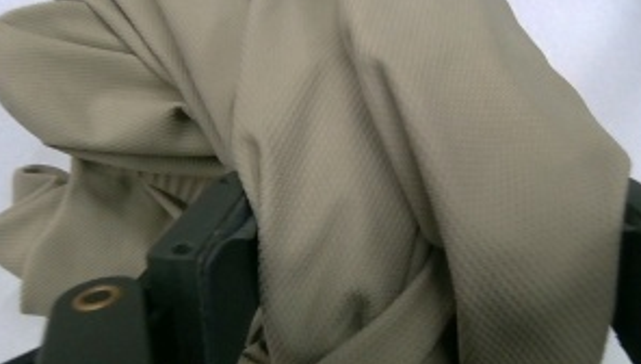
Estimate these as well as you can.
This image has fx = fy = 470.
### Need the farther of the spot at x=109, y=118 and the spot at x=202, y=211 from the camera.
spot at x=109, y=118

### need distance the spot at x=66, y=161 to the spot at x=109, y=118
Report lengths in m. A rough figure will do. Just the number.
0.08

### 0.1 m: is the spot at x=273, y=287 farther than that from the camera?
nope

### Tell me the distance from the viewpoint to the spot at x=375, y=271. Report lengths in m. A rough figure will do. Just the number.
0.08

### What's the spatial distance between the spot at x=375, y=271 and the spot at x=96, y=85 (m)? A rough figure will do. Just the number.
0.10

